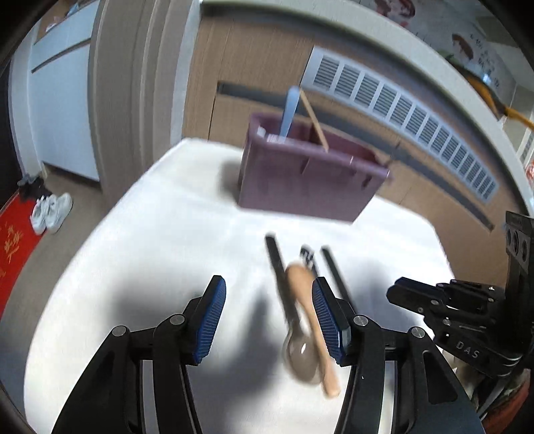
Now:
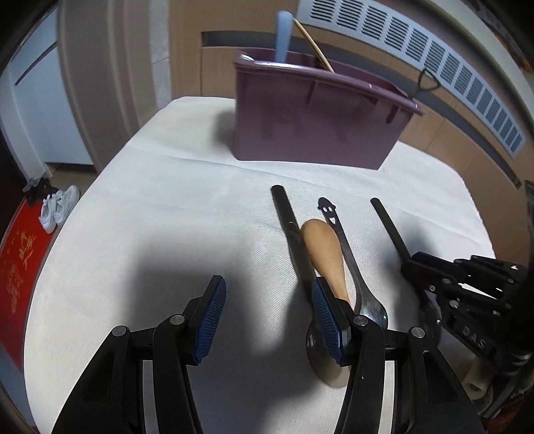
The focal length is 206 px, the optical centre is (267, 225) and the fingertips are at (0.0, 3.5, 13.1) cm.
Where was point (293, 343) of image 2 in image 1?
[278, 357]
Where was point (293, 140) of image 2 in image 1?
[287, 197]
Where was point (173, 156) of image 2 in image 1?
[186, 196]
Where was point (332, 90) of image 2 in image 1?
[321, 164]
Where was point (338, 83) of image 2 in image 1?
[326, 160]
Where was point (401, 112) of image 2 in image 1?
[374, 179]
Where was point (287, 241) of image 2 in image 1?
[274, 278]
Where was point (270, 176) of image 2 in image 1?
[265, 224]
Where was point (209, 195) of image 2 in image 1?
[213, 236]
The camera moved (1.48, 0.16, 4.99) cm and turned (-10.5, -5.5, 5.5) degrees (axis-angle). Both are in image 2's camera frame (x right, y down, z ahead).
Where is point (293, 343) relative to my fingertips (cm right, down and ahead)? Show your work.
Same point in image 1: (278, 357)
Lens distortion: too large to triangulate
Estimated depth ≈ 11.4 cm
Right of the camera ≈ 1.6 cm
Down from the camera ≈ 7.4 cm
Offset = (right, down, depth) - fingertips = (1.6, 7.4, 11.4) - (0.0, 3.5, 13.1) = (1.6, 3.9, -1.7) cm
Between the fingers? no
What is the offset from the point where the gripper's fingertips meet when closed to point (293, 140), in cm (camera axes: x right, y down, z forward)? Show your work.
Same point in image 1: (287, 197)
Lens distortion: too large to triangulate
Estimated depth ≈ 18.4 cm
Right of the camera ≈ 2.5 cm
Down from the camera ≈ -8.2 cm
Offset = (right, down, depth) - fingertips = (2.5, -8.2, 18.4) - (0.0, 3.5, 13.1) = (2.5, -11.7, 5.3) cm
Between the fingers? no
